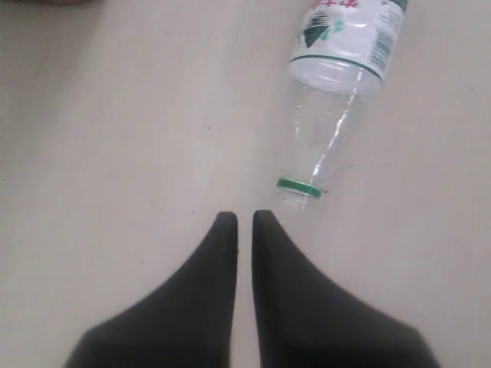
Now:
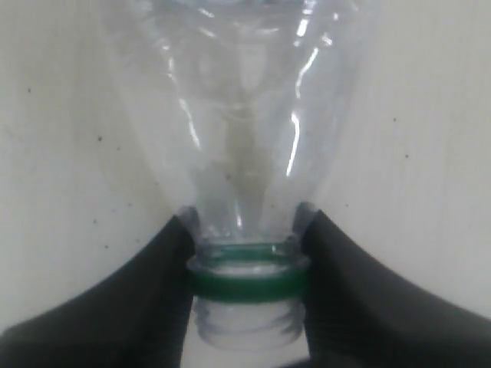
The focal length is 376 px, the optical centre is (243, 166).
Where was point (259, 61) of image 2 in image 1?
[336, 122]
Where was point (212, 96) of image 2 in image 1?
[313, 132]
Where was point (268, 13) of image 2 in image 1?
[343, 104]
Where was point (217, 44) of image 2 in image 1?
[320, 112]
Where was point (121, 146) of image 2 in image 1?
[270, 145]
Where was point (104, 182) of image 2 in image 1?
[259, 159]
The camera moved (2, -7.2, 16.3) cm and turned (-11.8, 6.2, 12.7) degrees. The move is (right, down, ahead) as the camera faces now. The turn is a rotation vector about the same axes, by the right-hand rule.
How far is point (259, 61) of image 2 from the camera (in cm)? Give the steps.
Match in image 1: (336, 122)
Lens distortion: small
Corrected for the turn = (336, 122) rotated by (11.8, -6.2, -12.7) degrees = (277, 27)
Parallax in y = 27 - 61 = -34 px
Pixels from centre = 27 - 166 = -139 px
Depth = (focal length × move down - pixels from centre × move ahead) / parallax = (376 × (-7.2) - (-139) × 16.3) / (-34) = (-2707.2 - (-2265.7)) / (-34) = -441.5 / (-34) = 13.0 cm
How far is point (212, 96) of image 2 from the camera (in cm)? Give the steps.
Match in image 1: (313, 132)
Lens distortion: small
Corrected for the turn = (313, 132) rotated by (11.8, -6.2, -12.7) degrees = (256, 42)
Parallax in y = 42 - 96 = -54 px
Pixels from centre = 42 - 166 = -124 px
Depth = (focal length × move down - pixels from centre × move ahead) / parallax = (376 × (-7.2) - (-124) × 16.3) / (-54) = (-2707.2 - (-2021.2)) / (-54) = -686 / (-54) = 12.7 cm
